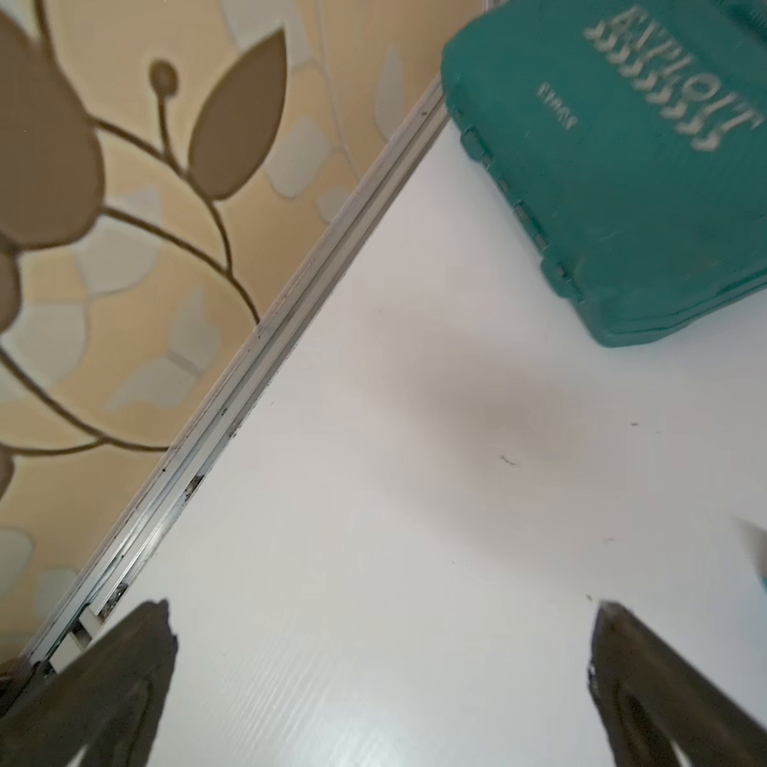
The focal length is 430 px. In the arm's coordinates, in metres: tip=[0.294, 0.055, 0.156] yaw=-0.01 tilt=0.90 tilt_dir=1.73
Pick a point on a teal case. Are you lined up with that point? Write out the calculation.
Teal case: at (696, 153)
Going straight down, the gripper lands at: (441, 600)
Error right in the image ≈ 0.152 m
Error up in the image ≈ 0.204 m
Image right, in the arm's axes = (cos(yaw), sin(yaw)) = (cos(-0.01), sin(-0.01)) = (1.000, -0.010)
Image up, in the arm's axes = (-sin(yaw), cos(yaw)) = (0.010, 1.000)
Move = error right × image right + error up × image up = 0.152 × (1.000, -0.010) + 0.204 × (0.010, 1.000) = (0.154, 0.202) m
Goal = tip + move = (0.294, 0.055) + (0.154, 0.202) = (0.448, 0.257) m
Distance to move = √(0.154² + 0.202²) = 0.254 m
Lined up (within 0.02 m)? 0.254 ≥ 0.02, so no
